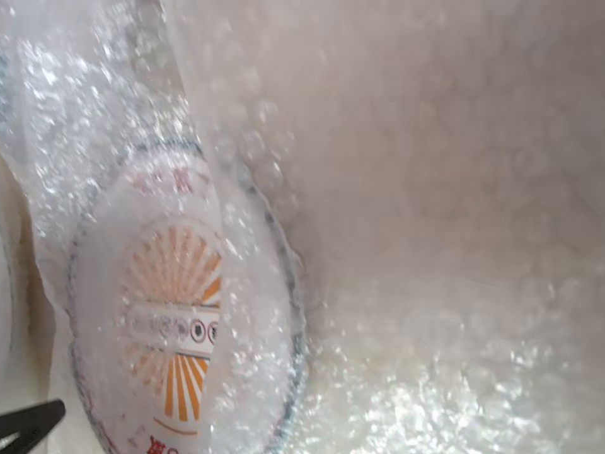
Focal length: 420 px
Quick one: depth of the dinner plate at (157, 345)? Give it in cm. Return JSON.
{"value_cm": 23}
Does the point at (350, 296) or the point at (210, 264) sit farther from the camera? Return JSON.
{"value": "point at (210, 264)"}
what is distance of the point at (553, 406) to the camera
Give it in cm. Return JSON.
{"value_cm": 14}
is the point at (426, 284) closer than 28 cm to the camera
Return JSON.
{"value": true}
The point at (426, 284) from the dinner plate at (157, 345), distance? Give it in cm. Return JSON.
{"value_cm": 15}
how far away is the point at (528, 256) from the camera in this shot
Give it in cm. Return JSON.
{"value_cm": 15}
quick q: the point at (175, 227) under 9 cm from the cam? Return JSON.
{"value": false}
